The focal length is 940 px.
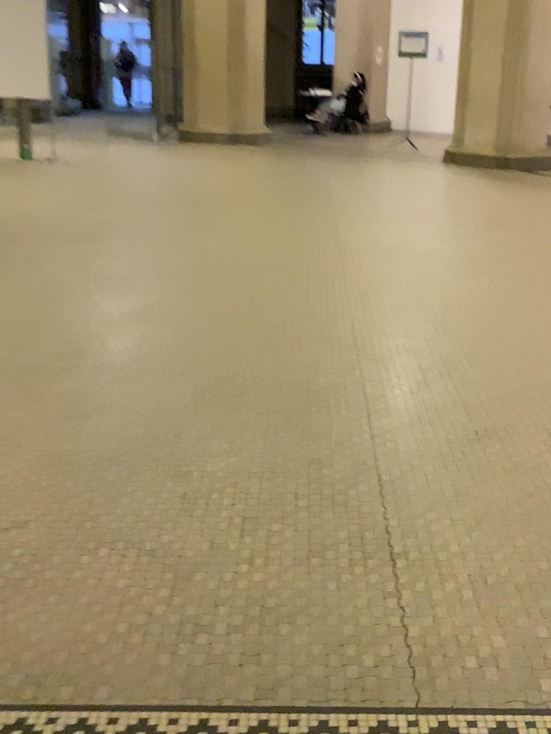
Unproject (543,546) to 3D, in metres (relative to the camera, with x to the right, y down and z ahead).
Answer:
(0.77, 0.52, 2.71)

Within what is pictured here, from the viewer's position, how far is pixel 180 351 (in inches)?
171

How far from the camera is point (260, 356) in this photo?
14.1 feet

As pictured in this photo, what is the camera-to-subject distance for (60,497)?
299 centimetres

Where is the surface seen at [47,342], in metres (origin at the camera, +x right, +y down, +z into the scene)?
(-1.06, -0.11, 4.45)

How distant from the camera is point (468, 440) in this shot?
3.45 metres

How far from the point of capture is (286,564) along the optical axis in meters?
2.63

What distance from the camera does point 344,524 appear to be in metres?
2.85

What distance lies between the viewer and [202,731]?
6.50 ft

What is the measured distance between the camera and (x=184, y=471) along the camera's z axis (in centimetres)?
318

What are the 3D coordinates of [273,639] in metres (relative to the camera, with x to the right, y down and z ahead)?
(0.00, 0.65, 2.29)

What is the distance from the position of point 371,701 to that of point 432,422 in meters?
1.66

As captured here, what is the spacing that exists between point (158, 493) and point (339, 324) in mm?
1961

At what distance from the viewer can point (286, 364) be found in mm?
4202
